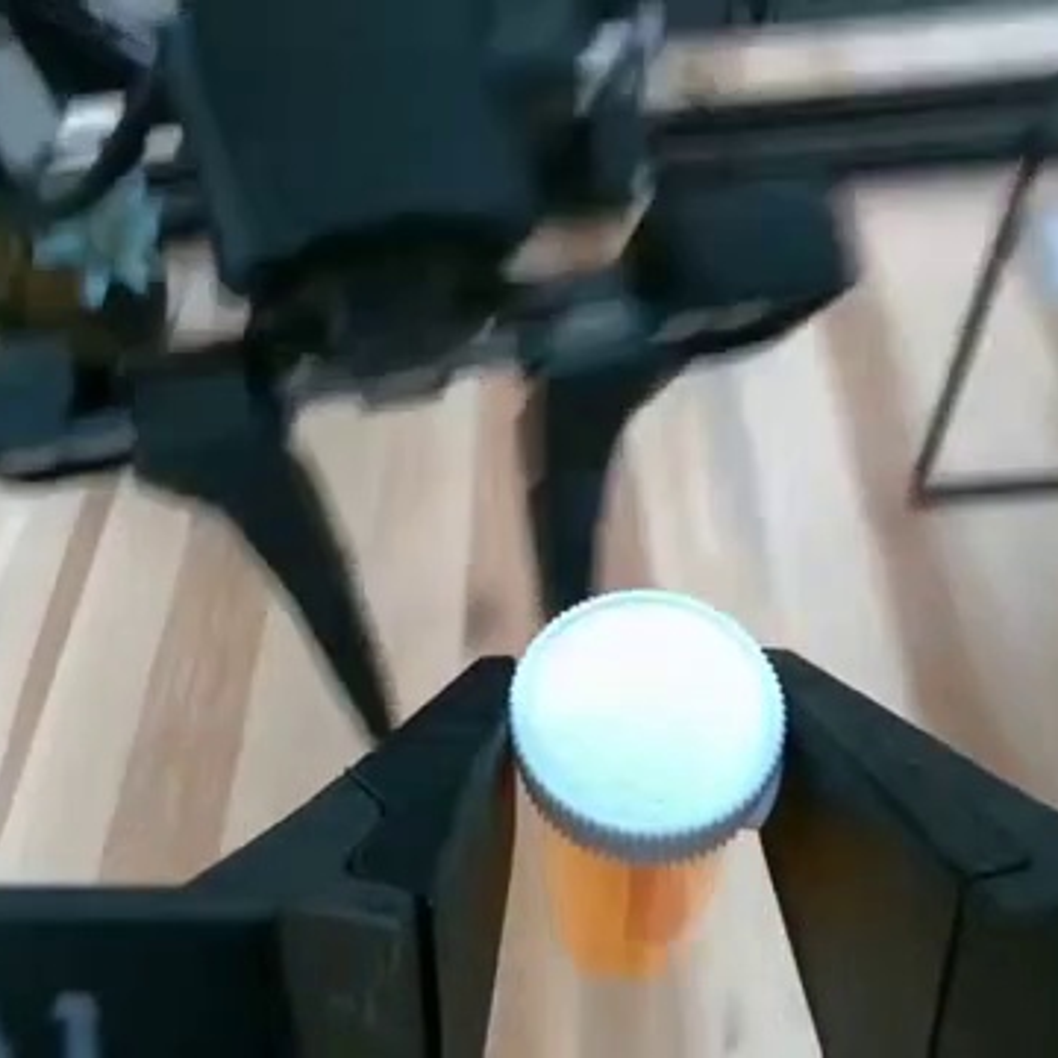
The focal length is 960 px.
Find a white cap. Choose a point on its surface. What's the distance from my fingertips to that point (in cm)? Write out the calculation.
Where the fingertips would meet: pixel (633, 697), depth ≈ 10.9 cm
White cap: pixel (648, 709), depth ≈ 9.0 cm
Ahead = object depth − fingertip depth = 9.0 − 10.9 = -1.9 cm
Right of the fingertips ≈ 0.0 cm
Down from the fingertips ≈ -0.2 cm
Straight-line distance = √(ahead² + right² + down²) = √((-1.9)² + 0.0² + (-0.2)²) = 1.9 cm
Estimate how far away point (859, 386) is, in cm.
45.7
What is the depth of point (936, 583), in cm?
38.9
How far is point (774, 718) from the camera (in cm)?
8.8
